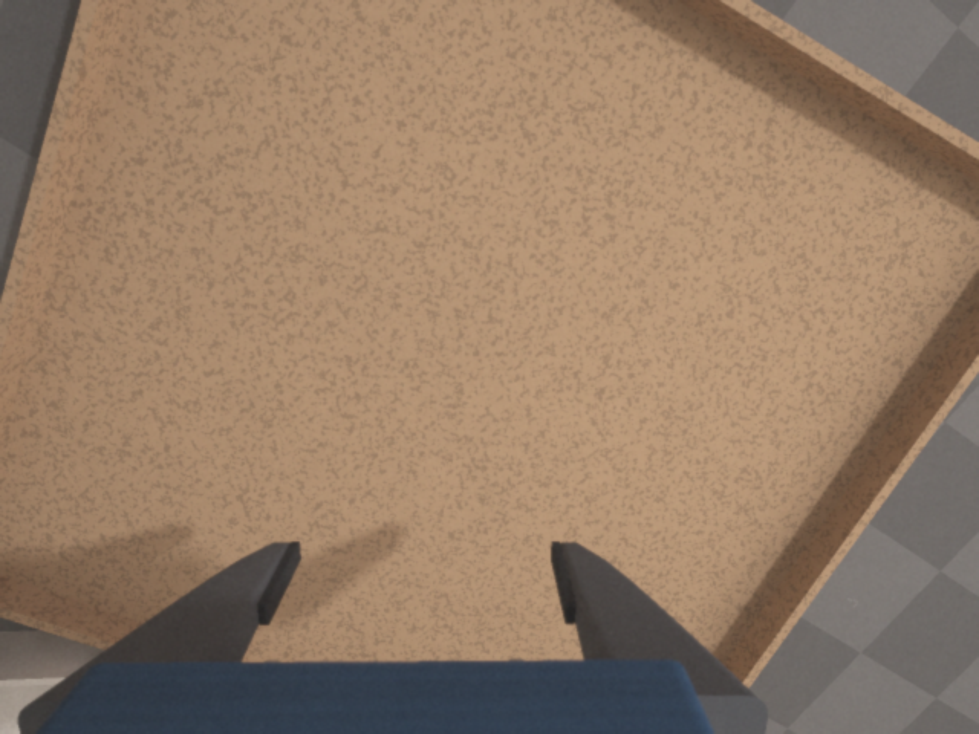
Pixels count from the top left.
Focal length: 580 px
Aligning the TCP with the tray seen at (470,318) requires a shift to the right.
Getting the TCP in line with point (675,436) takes 77mm to the right and 9mm up.
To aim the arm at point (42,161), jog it 95mm to the left and 92mm up.
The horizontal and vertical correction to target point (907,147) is 136mm to the right and 97mm up.
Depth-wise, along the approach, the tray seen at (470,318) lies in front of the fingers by 45mm.
